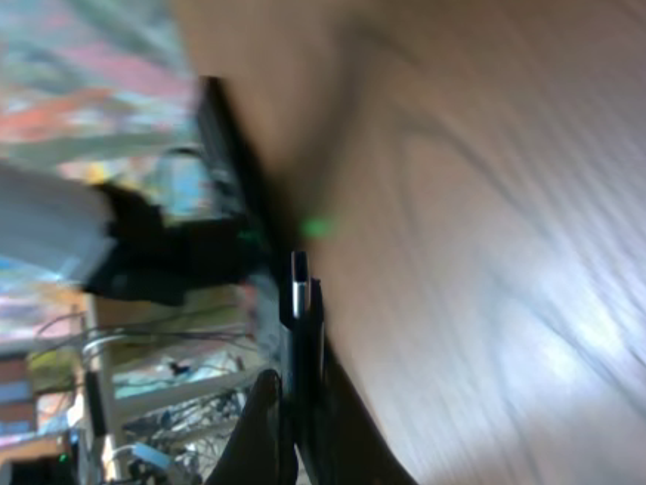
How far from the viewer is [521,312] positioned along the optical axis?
0.804 feet

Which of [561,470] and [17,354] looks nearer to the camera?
[561,470]

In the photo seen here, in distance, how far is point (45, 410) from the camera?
198.7cm

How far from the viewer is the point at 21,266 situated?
0.284m

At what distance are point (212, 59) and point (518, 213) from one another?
412 mm

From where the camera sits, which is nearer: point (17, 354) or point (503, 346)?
point (503, 346)

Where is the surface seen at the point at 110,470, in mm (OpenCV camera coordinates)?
(-568, 610, 1247)

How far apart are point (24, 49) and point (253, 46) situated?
0.585 metres

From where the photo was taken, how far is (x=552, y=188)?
0.226m

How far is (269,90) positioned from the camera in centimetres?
43.1

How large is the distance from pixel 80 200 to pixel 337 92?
0.642 ft

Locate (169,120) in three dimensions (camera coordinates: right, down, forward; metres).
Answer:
(-0.343, -0.272, 1.041)

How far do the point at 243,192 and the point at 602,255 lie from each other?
0.307 meters

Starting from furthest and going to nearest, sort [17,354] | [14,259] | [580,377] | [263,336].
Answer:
1. [17,354]
2. [263,336]
3. [14,259]
4. [580,377]

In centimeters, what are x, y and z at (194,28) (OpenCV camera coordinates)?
(-15.6, -25.9, 56.5)

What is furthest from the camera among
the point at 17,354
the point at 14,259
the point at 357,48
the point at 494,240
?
the point at 17,354

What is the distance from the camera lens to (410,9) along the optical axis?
0.284 metres

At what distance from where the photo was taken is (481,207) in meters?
0.258

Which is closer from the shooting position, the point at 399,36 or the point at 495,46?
the point at 495,46

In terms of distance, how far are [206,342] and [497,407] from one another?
0.247 meters

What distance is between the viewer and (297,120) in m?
0.399

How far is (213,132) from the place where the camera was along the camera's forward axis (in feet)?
1.615

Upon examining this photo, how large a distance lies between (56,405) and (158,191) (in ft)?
4.481
